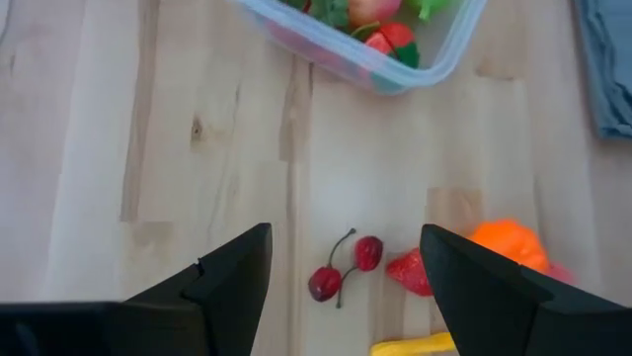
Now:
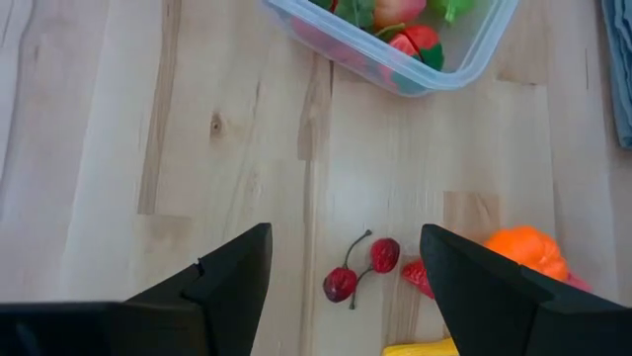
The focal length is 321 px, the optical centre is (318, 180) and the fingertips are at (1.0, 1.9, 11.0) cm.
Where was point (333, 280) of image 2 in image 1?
[318, 280]
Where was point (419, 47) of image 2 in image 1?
[394, 45]
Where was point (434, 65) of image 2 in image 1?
[409, 63]
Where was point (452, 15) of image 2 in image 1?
[427, 13]
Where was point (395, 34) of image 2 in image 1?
[371, 32]
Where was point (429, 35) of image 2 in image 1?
[404, 33]
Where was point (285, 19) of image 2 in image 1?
[262, 22]
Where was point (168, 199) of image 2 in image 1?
[151, 205]
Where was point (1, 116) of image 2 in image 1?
out of view
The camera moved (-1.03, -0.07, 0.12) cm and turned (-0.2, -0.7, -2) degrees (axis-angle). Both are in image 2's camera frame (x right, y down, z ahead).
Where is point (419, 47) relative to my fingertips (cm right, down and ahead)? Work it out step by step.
Same point in image 1: (394, 45)
Lens distortion: small
Corrected for the turn = (394, 45) rotated by (0.2, 0.7, 2) degrees = (403, 46)
Disparity in x = 403 - 419 = -16 px
Pixels from centre = 403 - 318 = 85 px
Depth = (focal length * move right - pixels from centre * move ahead) / disparity = (321 * (-1.03) - 85 * 0.12) / (-16) = (-330.63 - 10.2) / (-16) = -340.83 / (-16) = 21.3 cm
Right of the camera = (x - centre x) * depth / focal length = (419 - 318) * 21.3 / 321 = 6.7 cm
Down from the camera = (y - centre y) * depth / focal length = (47 - 180) * 21.3 / 321 = -8.8 cm
Offset = (right, down, depth) - fingertips = (6.7, -8.8, 21.3) - (1.0, 1.9, 11.0) = (5.7, -10.7, 10.3) cm
Is that point where the fingertips would close? no
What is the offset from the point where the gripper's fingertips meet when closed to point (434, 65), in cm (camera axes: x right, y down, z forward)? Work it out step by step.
Same point in image 1: (409, 63)
Lens distortion: small
Corrected for the turn = (409, 63) rotated by (0.2, 0.7, 2) degrees = (417, 65)
Disparity in x = 417 - 434 = -17 px
Pixels from centre = 417 - 318 = 99 px
Depth = (focal length * move right - pixels from centre * move ahead) / disparity = (321 * (-1.03) - 99 * 0.12) / (-17) = (-330.63 - 11.88) / (-17) = -342.51 / (-17) = 20.1 cm
Right of the camera = (x - centre x) * depth / focal length = (434 - 318) * 20.1 / 321 = 7.3 cm
Down from the camera = (y - centre y) * depth / focal length = (65 - 180) * 20.1 / 321 = -7.2 cm
Offset = (right, down, depth) - fingertips = (7.3, -7.2, 20.1) - (1.0, 1.9, 11.0) = (6.3, -9.1, 9.1) cm
Is that point where the fingertips would close? no
